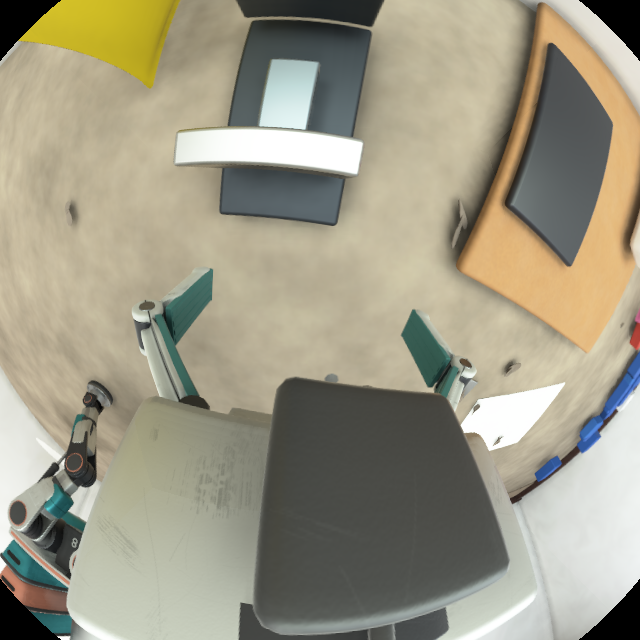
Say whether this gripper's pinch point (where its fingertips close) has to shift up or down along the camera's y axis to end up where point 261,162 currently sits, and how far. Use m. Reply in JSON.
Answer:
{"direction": "up", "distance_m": 0.096}

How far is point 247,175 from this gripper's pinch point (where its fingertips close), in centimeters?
19.2

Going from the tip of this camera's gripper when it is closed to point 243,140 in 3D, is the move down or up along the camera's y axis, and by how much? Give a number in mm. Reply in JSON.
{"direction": "up", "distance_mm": 111}

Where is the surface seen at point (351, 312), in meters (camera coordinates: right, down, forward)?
(0.050, -0.012, 0.392)

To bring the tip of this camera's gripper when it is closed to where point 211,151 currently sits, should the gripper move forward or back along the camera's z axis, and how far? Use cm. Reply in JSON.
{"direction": "back", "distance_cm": 3.7}

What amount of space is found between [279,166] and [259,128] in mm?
32

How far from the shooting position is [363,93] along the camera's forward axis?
22.0 cm

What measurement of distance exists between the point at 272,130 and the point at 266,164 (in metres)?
0.025

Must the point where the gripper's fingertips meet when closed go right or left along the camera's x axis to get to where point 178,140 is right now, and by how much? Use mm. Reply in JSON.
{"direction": "left", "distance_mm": 99}

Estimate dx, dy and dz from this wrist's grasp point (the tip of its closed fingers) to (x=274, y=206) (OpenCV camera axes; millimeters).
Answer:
(-49, -122, 98)

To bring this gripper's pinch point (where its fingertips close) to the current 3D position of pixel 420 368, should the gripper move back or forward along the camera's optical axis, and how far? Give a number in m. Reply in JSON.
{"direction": "back", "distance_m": 0.023}

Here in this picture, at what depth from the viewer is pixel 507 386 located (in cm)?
51.9

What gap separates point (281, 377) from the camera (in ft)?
1.527

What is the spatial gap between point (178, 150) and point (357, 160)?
5.15 inches

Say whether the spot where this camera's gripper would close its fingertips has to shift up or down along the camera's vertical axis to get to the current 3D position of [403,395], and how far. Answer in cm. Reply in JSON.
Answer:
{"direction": "down", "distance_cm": 2.5}

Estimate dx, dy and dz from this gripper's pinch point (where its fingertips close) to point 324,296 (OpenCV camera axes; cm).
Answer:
(1.2, -2.4, 20.4)

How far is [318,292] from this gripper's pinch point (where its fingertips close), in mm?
202

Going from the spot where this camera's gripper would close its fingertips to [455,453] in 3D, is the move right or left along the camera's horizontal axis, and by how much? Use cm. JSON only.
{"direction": "right", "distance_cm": 2.5}

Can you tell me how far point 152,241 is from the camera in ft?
1.038

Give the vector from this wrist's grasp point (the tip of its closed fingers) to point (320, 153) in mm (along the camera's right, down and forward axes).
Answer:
(5, -100, -31)
